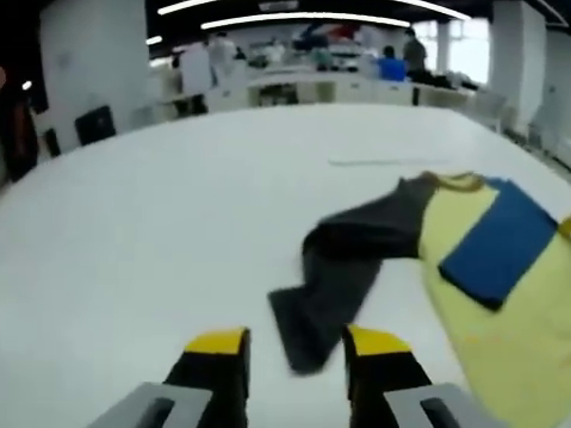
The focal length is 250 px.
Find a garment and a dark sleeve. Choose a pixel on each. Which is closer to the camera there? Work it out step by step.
Garment: pixel (392, 68), depth ≈ 213.6 cm
Dark sleeve: pixel (345, 252), depth ≈ 26.3 cm
Compare the depths: 26.3 < 213.6
Closer: dark sleeve
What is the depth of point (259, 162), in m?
0.49
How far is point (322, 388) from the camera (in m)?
0.16
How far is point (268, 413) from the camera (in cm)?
14.4
